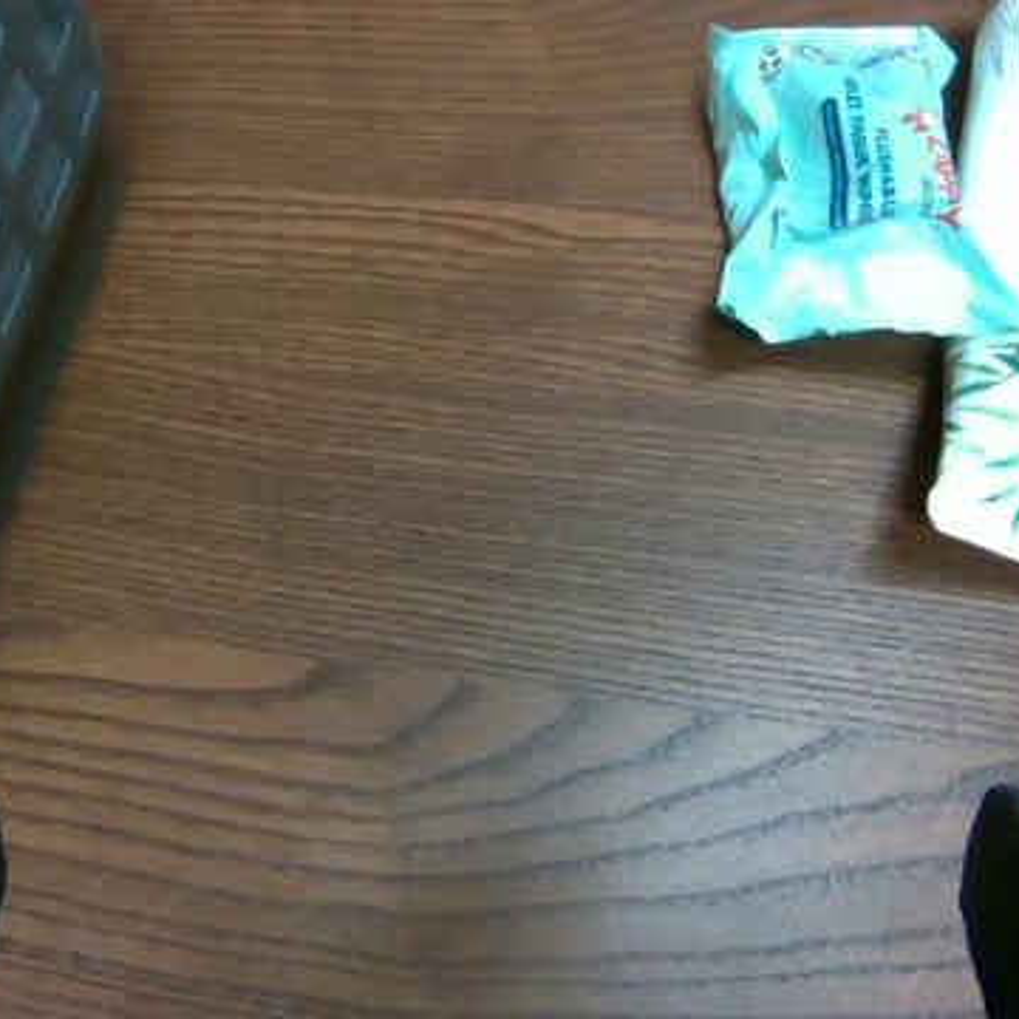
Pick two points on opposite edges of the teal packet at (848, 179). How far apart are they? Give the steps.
True span ≈ 6.8 cm
Edge pixels: (720, 185), (954, 175)
Apparent span = sqrt((954 - 720)^2 + (185 - 175)^2) = 234 px
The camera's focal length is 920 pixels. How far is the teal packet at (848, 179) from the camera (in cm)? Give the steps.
Depth = focal length * true span / apparent span = 920 * 6.8 / 234 = 26.7 cm
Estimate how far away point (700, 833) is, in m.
0.223
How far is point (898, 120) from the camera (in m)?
0.259
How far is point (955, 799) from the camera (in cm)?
22.1
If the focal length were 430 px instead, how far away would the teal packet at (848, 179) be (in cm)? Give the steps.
Depth = focal length * true span / apparent span = 430 * 6.8 / 234 = 12.5 cm
